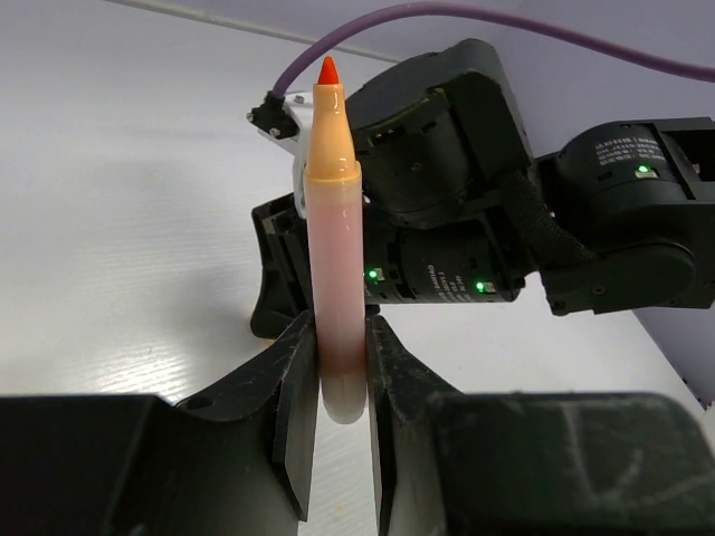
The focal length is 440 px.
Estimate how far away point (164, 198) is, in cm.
36.7
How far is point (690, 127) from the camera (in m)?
0.187
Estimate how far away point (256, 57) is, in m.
0.542
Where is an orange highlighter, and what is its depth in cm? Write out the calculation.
Pixel: (331, 179)
Edge pixels: (308, 242), (362, 239)
Apparent span = √((362 − 308)² + (242 − 239)²) = 54 px
Real span ≈ 1.3 cm
Depth = focal length × real span / apparent span = 440 × 1.3 / 54 = 10.6 cm
